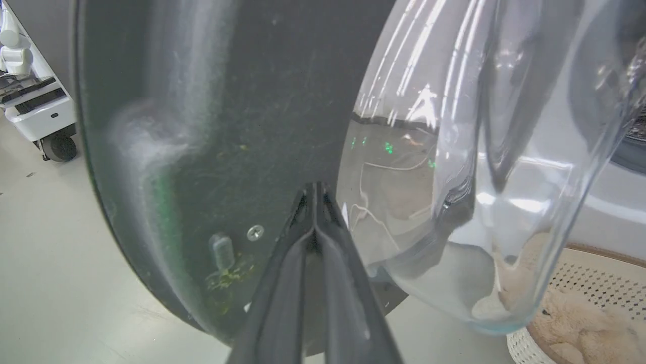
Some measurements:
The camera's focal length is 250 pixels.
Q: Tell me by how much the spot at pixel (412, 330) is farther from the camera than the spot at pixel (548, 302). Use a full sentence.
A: The spot at pixel (412, 330) is more remote from the camera than the spot at pixel (548, 302) by 10.2 cm.
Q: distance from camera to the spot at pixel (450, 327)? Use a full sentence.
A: Measured from the camera, the spot at pixel (450, 327) is 50.2 cm away.
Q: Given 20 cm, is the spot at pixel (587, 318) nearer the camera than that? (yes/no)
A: No.
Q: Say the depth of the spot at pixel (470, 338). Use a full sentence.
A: In camera coordinates, the spot at pixel (470, 338) has a depth of 48.0 cm.
